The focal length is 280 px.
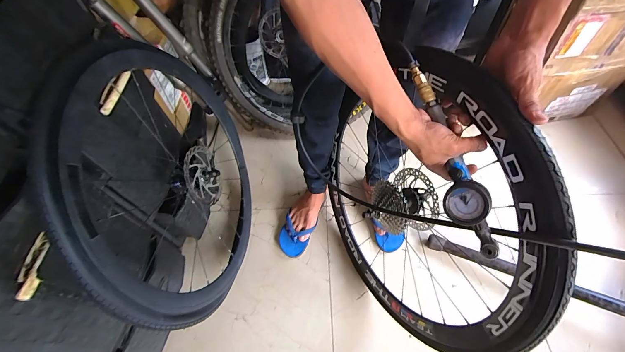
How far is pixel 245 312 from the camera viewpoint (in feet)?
2.827

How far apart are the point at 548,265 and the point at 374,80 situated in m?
0.350

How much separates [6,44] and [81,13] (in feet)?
0.639

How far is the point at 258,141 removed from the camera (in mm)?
1228

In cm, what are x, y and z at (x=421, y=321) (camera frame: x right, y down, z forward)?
(25.9, 34.3, 65.7)

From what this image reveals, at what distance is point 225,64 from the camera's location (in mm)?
1030

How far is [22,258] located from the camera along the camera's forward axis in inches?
16.83

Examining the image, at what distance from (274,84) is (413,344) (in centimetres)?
122.5

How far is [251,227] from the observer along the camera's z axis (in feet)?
3.295

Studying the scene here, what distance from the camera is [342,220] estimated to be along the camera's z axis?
0.937 meters

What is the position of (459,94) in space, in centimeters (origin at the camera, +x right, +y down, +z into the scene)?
(24.1, -13.3, 45.4)

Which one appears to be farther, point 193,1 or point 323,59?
point 193,1

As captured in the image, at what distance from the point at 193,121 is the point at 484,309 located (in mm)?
1190

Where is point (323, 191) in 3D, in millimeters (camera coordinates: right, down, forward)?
(41, 55, 980)

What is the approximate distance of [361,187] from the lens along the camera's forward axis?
1.070 meters

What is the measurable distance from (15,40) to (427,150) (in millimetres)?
679

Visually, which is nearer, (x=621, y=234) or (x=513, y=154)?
(x=513, y=154)

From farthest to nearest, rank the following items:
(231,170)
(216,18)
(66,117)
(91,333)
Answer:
(231,170) → (216,18) → (91,333) → (66,117)

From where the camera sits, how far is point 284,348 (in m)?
0.801

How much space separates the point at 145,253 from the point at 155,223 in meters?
0.117

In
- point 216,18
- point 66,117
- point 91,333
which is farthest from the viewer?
point 216,18

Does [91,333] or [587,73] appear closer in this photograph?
[91,333]

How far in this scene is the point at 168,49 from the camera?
2.977ft
